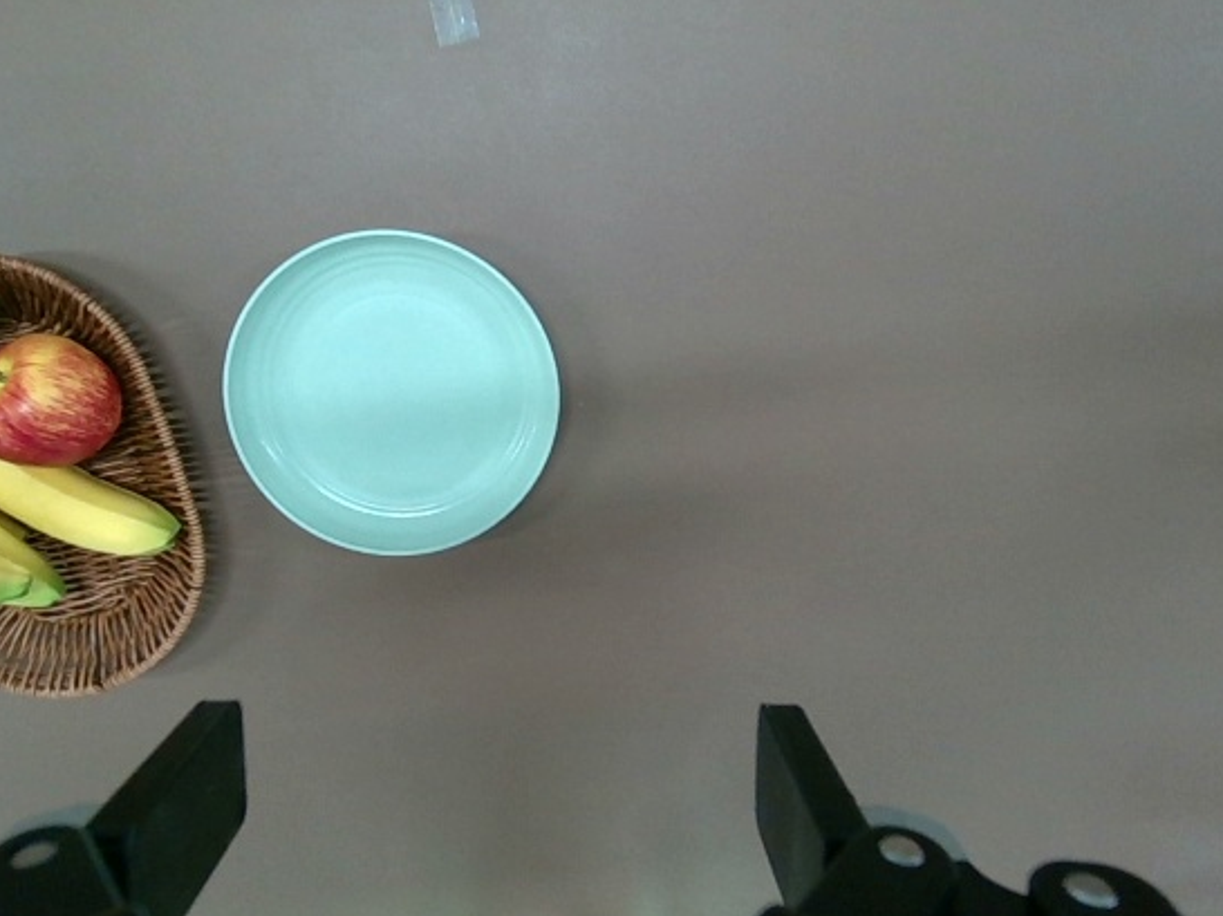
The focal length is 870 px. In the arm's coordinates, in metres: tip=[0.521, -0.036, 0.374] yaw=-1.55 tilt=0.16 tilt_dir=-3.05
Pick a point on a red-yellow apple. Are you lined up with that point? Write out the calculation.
Red-yellow apple: at (41, 406)
Going straight down, the gripper lands at: (533, 351)
Error right in the image ≈ -0.262 m
Error up in the image ≈ -0.012 m
Image right, in the arm's axes = (cos(yaw), sin(yaw)) = (cos(-1.55), sin(-1.55)) = (0.021, -1.000)
Image up, in the arm's axes = (-sin(yaw), cos(yaw)) = (1.000, 0.021)
Move = error right · image right + error up · image up = -0.262 · (0.021, -1.000) + (-0.012) · (1.000, 0.021) = (-0.018, 0.262) m
Target = tip + move = (0.521, -0.036) + (-0.018, 0.262) = (0.503, 0.226) m
Length of the move = √((-0.018)² + 0.262²) = 0.263 m
Lined up (within 0.02 m)? 0.263 ≥ 0.02, so no
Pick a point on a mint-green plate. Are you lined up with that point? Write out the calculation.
Mint-green plate: at (388, 372)
Going straight down, the gripper lands at: (533, 351)
Error right in the image ≈ -0.089 m
Error up in the image ≈ -0.013 m
Image right, in the arm's axes = (cos(yaw), sin(yaw)) = (cos(-1.55), sin(-1.55)) = (0.021, -1.000)
Image up, in the arm's axes = (-sin(yaw), cos(yaw)) = (1.000, 0.021)
Move = error right · image right + error up · image up = -0.089 · (0.021, -1.000) + (-0.013) · (1.000, 0.021) = (-0.015, 0.089) m
Target = tip + move = (0.521, -0.036) + (-0.015, 0.089) = (0.506, 0.053) m
Length of the move = √((-0.015)² + 0.089²) = 0.090 m
Lined up (within 0.02 m)? 0.090 ≥ 0.02, so no
